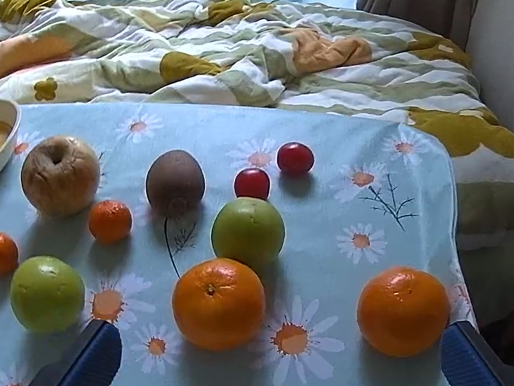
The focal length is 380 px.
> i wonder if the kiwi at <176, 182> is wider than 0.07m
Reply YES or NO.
NO
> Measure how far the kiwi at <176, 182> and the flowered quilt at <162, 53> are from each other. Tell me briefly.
Estimated: 0.637m.
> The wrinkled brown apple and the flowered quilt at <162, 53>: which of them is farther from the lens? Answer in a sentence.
The flowered quilt sits farther back.
